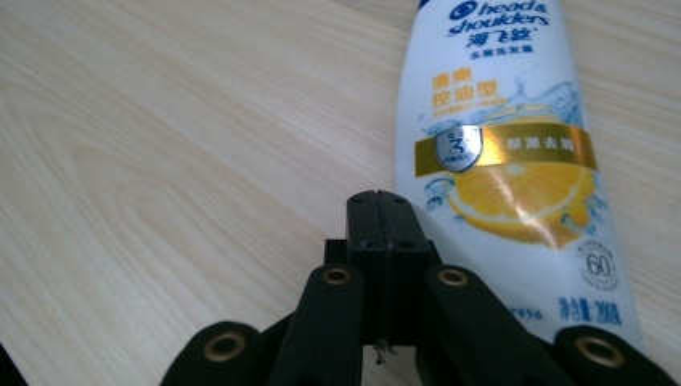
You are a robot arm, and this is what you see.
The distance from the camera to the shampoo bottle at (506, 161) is 11 cm.
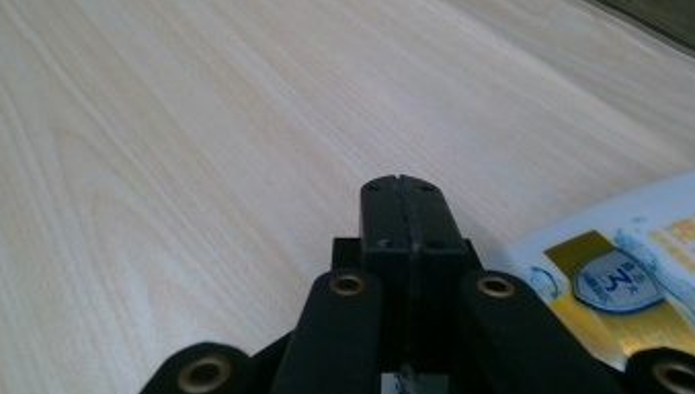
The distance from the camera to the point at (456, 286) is 8 cm.
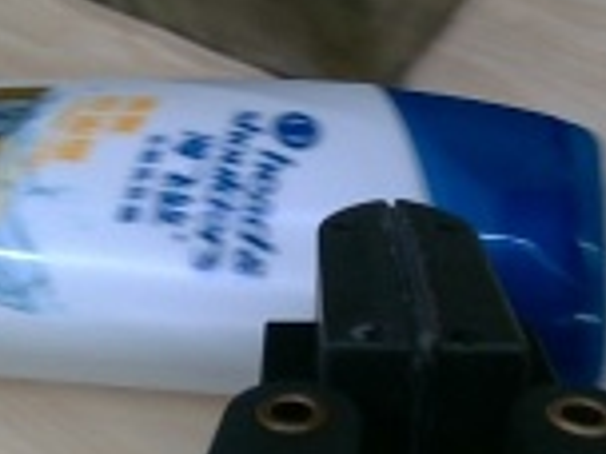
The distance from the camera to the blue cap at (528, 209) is 11 cm.
